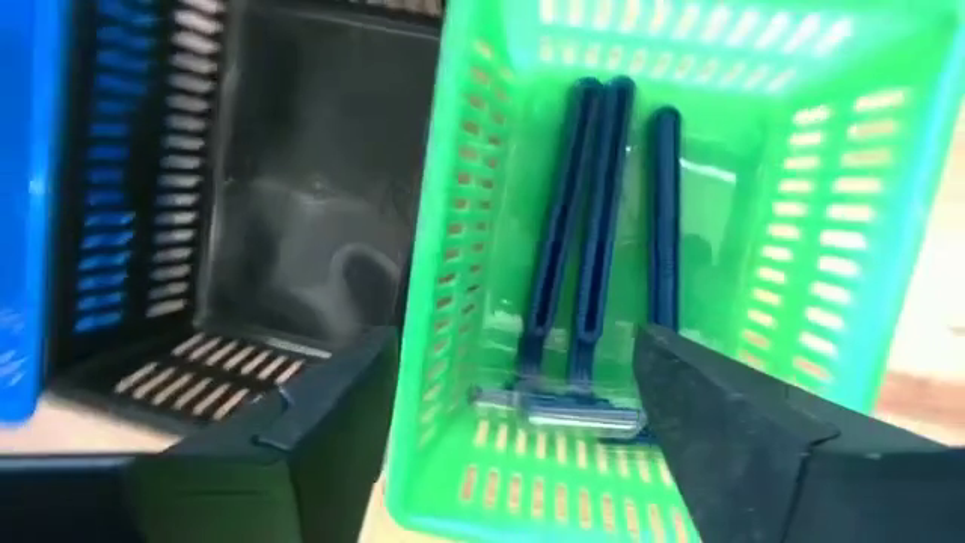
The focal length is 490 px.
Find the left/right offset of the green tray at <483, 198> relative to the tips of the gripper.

About 0.4in to the left.

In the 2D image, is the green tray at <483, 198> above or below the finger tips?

The green tray at <483, 198> appears above the finger tips in the 2D image.

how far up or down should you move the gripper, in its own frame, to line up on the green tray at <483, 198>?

Roughly 0.9in up.

